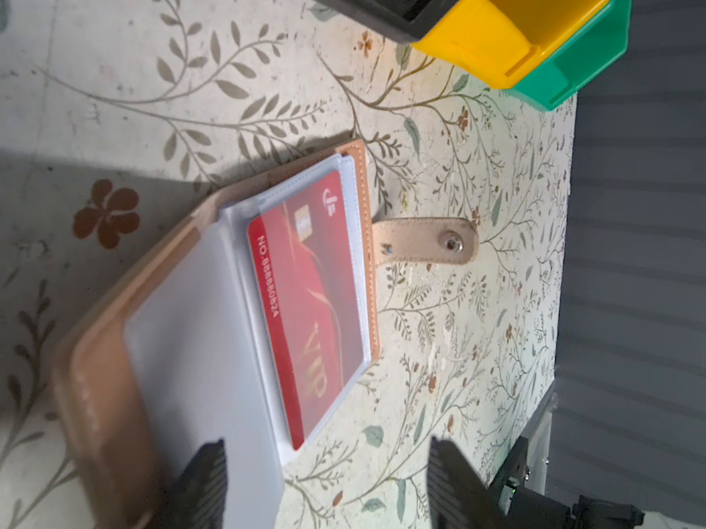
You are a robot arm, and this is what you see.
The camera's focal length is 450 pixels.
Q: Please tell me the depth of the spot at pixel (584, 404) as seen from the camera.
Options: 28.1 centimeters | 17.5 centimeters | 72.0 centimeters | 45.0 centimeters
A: 72.0 centimeters
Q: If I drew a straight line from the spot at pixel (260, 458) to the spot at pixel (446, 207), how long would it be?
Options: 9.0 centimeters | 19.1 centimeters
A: 19.1 centimeters
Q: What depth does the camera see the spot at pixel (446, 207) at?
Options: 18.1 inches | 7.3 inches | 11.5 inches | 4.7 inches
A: 11.5 inches
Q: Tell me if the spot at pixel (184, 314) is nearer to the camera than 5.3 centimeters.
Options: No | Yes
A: No
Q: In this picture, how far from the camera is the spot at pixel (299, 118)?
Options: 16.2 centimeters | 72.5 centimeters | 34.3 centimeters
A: 16.2 centimeters
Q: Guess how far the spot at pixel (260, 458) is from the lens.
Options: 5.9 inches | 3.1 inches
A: 5.9 inches
